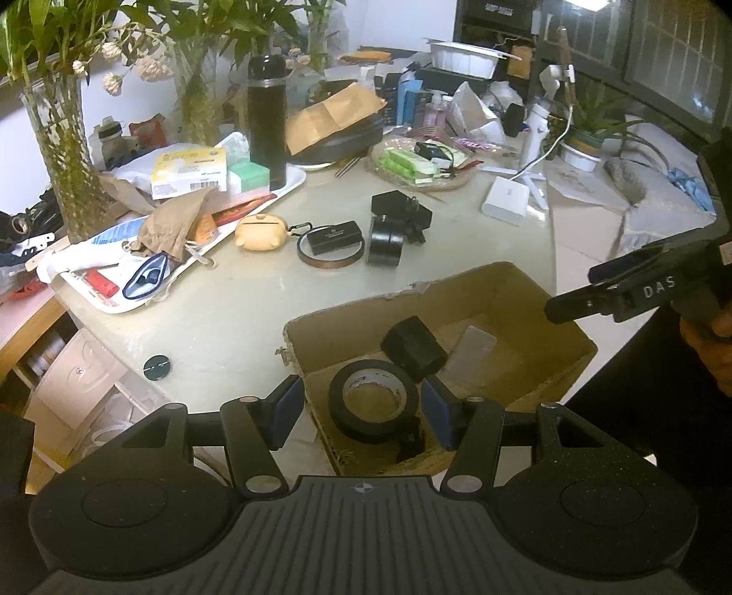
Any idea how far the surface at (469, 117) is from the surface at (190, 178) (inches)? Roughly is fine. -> 28in
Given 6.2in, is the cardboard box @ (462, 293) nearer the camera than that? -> no
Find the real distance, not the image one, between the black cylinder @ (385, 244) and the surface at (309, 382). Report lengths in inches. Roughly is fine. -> 7in
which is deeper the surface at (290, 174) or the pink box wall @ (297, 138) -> no pink box wall in this image
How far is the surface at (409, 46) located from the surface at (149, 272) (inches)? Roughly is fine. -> 60in
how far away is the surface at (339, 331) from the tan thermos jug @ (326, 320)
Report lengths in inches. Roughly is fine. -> not found
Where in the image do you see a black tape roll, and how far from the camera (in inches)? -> (373, 398), 11in
